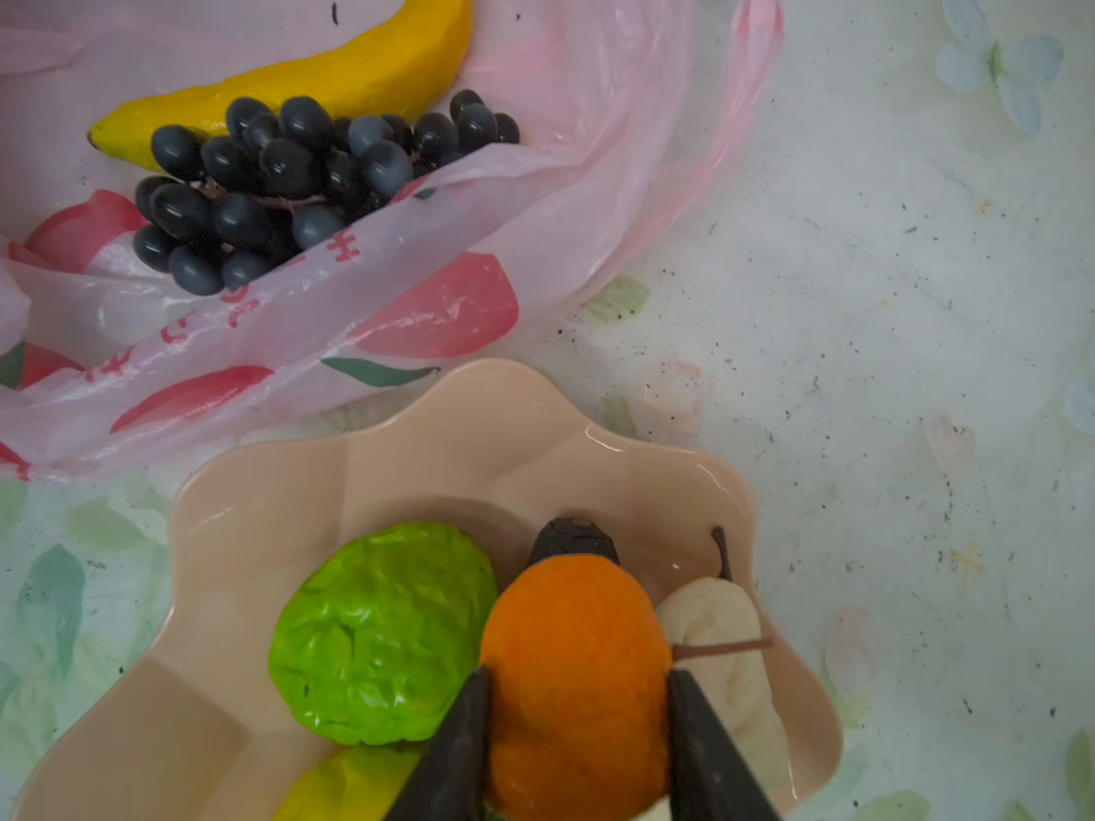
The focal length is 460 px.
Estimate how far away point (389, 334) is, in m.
0.155
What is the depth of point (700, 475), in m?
0.178
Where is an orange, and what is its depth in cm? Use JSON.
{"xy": [576, 648], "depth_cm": 8.3}
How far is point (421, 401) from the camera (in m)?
0.165
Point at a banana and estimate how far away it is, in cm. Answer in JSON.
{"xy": [394, 70], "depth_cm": 20.8}
